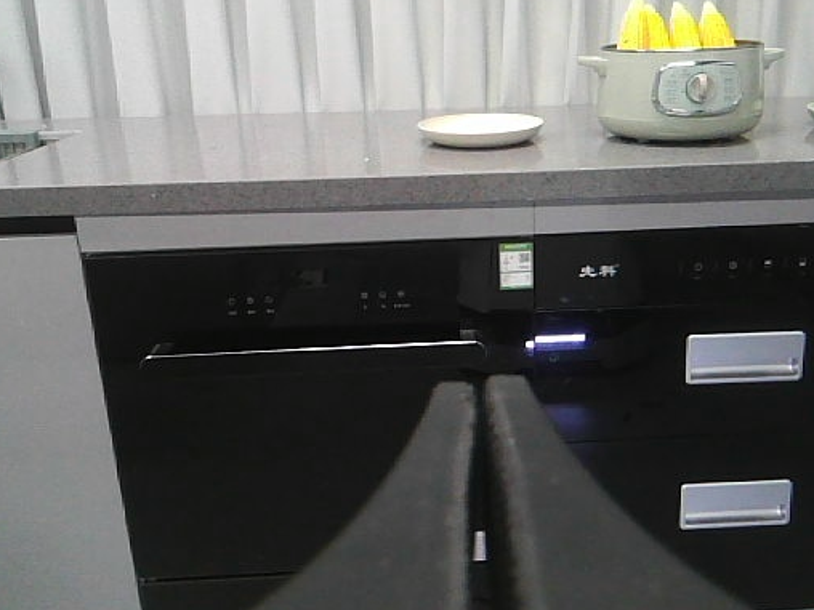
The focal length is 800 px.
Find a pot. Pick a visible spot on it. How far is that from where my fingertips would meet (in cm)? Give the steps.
Where the fingertips would meet: pixel (478, 434), depth ≈ 12.0 cm
Pot: pixel (678, 95), depth ≈ 111.4 cm
Ahead = object depth - fingertip depth = 111.4 - 12.0 = 99.4 cm
Right of the fingertips ≈ 28.2 cm
Down from the fingertips ≈ -22.7 cm
Total distance = √(ahead² + right² + down²) = √(99.4² + 28.2² + (-22.7)²) = 105.8 cm
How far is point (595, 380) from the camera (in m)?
1.089
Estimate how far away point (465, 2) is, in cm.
155.9
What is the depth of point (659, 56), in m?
1.109
